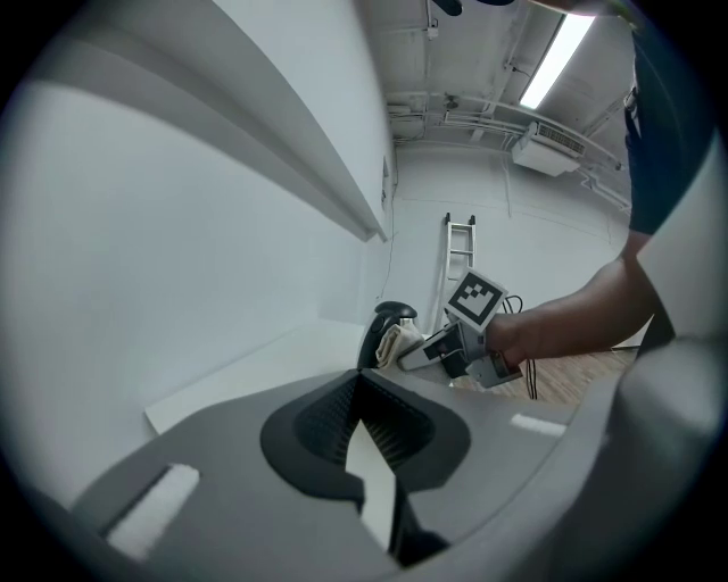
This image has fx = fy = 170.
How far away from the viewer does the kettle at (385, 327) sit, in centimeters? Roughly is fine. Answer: 28 cm or so.
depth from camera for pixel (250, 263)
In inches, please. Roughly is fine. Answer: Around 17 in.
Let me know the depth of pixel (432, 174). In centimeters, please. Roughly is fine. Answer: About 201 cm.
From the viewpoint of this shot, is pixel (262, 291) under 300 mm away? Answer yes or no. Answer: No
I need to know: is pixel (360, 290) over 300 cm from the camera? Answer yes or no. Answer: No
